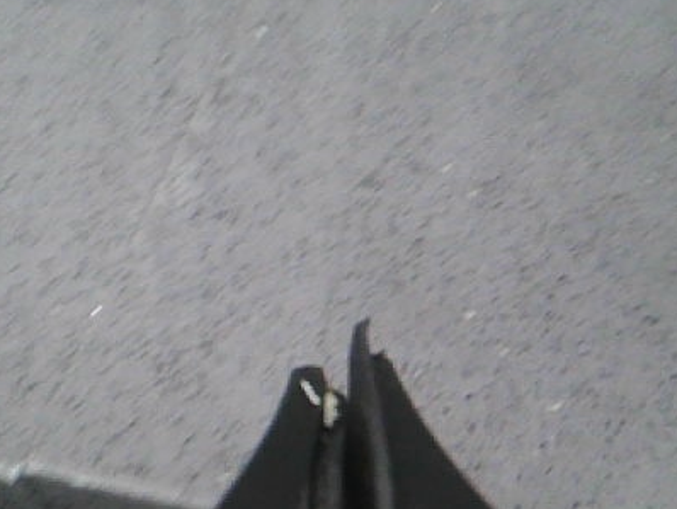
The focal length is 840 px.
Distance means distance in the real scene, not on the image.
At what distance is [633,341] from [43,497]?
0.21 m

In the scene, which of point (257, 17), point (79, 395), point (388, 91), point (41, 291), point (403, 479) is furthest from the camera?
point (257, 17)

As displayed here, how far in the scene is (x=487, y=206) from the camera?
0.34 m

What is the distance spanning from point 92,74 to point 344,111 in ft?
0.38

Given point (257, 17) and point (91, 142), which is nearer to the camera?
point (91, 142)

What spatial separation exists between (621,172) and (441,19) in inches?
4.85

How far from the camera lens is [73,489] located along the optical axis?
268 mm

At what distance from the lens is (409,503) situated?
8.0cm

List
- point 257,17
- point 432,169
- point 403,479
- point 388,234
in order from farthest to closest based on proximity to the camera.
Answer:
point 257,17 → point 432,169 → point 388,234 → point 403,479

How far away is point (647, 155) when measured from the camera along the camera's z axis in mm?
368

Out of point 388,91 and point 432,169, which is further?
point 388,91

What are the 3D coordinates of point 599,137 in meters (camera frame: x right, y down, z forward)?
(0.117, -0.053, 0.374)

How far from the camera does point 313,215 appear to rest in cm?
33.2

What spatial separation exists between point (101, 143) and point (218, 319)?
4.01 inches

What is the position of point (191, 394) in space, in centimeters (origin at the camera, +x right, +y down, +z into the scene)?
(-4.9, 4.6, 28.3)

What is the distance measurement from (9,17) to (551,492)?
322mm

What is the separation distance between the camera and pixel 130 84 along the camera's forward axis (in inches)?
14.65

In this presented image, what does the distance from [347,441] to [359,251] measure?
229 millimetres

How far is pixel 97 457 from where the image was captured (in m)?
0.27

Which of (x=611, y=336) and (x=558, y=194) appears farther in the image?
(x=558, y=194)

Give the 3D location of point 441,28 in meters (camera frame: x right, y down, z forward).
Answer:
(0.052, -0.113, 0.414)

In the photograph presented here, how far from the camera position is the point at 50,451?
0.27m

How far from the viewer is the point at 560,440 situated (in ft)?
0.93
